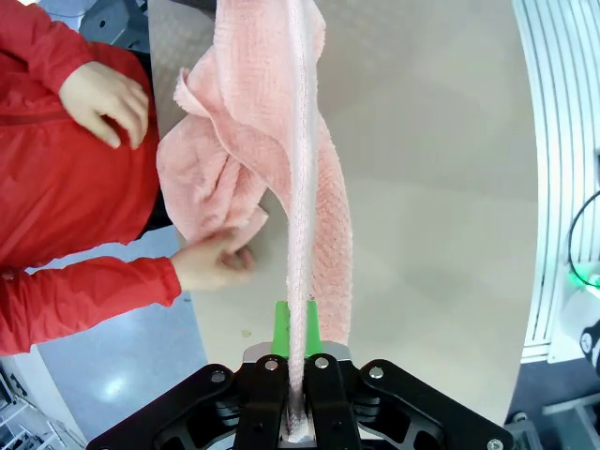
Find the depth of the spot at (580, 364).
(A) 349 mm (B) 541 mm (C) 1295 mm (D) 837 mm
(C) 1295 mm
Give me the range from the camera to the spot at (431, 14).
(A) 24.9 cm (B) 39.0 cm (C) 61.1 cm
(B) 39.0 cm
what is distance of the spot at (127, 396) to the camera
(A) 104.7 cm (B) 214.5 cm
(B) 214.5 cm
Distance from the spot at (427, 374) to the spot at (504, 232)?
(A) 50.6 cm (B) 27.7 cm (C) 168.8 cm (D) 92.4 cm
(B) 27.7 cm
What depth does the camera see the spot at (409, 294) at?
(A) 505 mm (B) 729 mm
(A) 505 mm
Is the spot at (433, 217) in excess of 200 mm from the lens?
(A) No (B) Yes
(B) Yes
